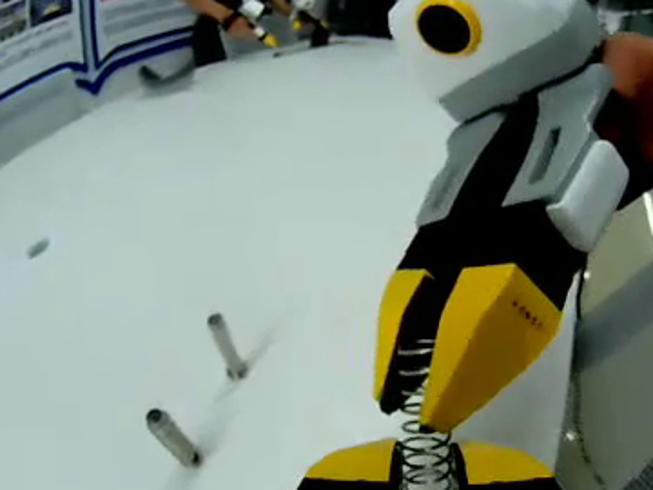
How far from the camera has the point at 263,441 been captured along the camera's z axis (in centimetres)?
22.6

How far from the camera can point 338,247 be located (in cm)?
38.0

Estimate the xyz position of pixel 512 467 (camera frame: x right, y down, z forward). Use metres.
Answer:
(0.044, 0.056, 0.076)

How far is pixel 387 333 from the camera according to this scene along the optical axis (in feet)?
0.399

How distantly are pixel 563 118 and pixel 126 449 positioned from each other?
0.312m

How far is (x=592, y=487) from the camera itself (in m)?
0.173

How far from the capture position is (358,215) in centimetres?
42.3

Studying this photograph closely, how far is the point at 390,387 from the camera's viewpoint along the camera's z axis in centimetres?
11.1

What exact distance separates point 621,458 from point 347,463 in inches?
8.79

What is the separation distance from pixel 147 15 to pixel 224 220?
2.252m

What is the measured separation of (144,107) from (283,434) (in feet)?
2.919

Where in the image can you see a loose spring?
(419, 443)

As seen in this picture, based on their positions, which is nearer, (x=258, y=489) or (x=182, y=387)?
(x=258, y=489)

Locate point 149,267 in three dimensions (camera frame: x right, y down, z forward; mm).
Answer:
(-186, 21, 371)

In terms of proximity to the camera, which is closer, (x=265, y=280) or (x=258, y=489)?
(x=258, y=489)

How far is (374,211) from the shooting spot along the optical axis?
42.8 centimetres

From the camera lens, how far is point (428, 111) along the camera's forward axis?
2.351 ft
